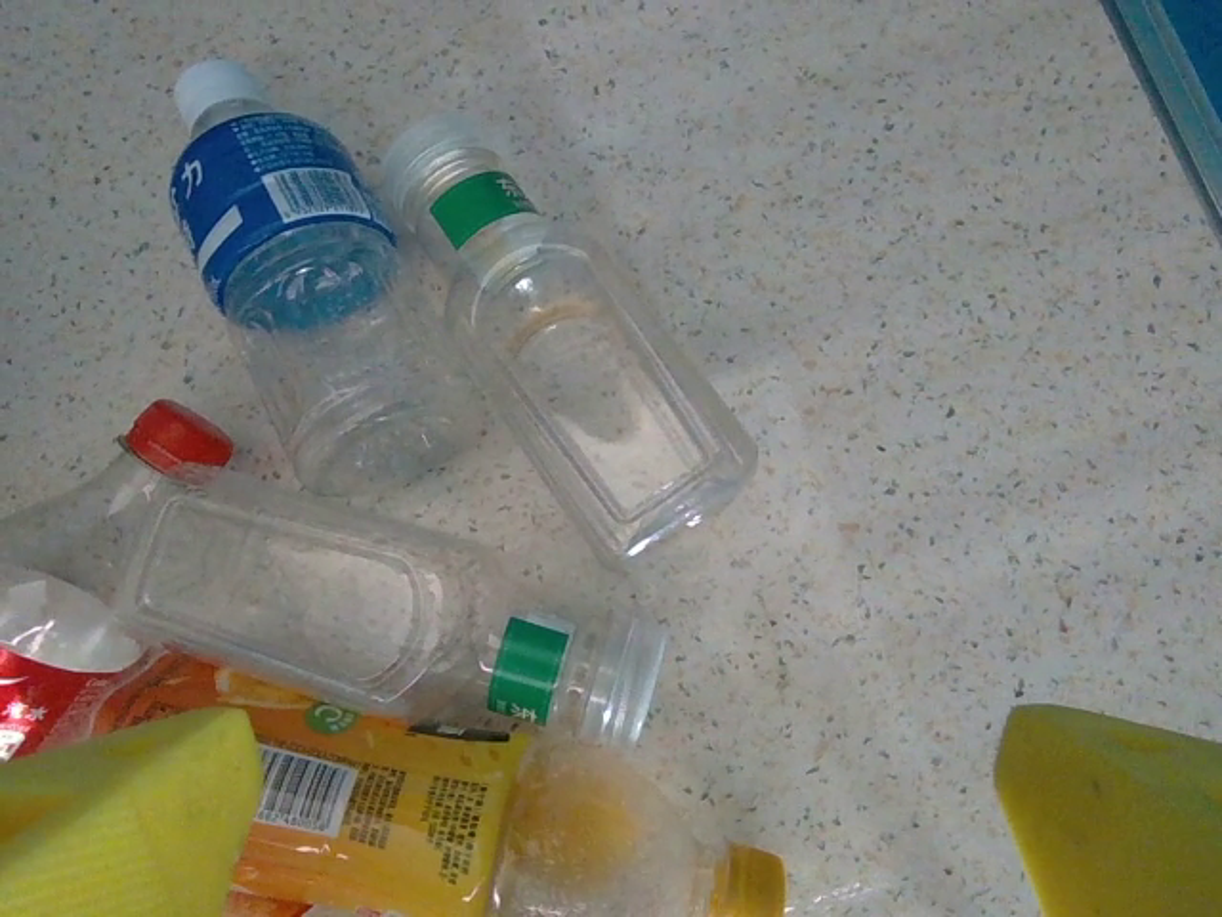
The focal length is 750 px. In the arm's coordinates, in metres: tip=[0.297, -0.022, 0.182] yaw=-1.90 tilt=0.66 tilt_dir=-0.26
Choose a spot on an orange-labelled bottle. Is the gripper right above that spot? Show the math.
Orange-labelled bottle: at (373, 822)
Spot straight below the gripper: (649, 670)
Offset right in the image: about -0.075 m
Offset up in the image: about -0.039 m
Image right, in the arm's axes = (cos(yaw), sin(yaw)) = (cos(-1.90), sin(-1.90)) = (-0.323, -0.946)
Image up, in the arm's axes = (-sin(yaw), cos(yaw)) = (0.946, -0.323)
Move = offset right * image right + offset up * image up = -0.075 * (-0.323, -0.946) + (-0.039) * (0.946, -0.323) = (-0.013, 0.084) m
Goal = tip + move = (0.297, -0.022) + (-0.013, 0.084) = (0.284, 0.062) m
Length of the move = sqrt((-0.013)^2 + 0.084^2) = 0.085 m
Lined up (within 0.02 m)? 0.085 >= 0.02, so no
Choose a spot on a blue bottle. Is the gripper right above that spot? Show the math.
Blue bottle: at (287, 249)
Spot straight below the gripper: (649, 670)
Offset right in the image: about -0.108 m
Offset up in the image: about 0.128 m
Image right, in the arm's axes = (cos(yaw), sin(yaw)) = (cos(-1.90), sin(-1.90)) = (-0.323, -0.946)
Image up, in the arm's axes = (-sin(yaw), cos(yaw)) = (0.946, -0.323)
Move = offset right * image right + offset up * image up = -0.108 * (-0.323, -0.946) + 0.128 * (0.946, -0.323) = (0.156, 0.061) m
Goal = tip + move = (0.297, -0.022) + (0.156, 0.061) = (0.453, 0.039) m
Length of the move = sqrt(0.156^2 + 0.061^2) = 0.168 m
Lined up (within 0.02 m)? 0.168 >= 0.02, so no
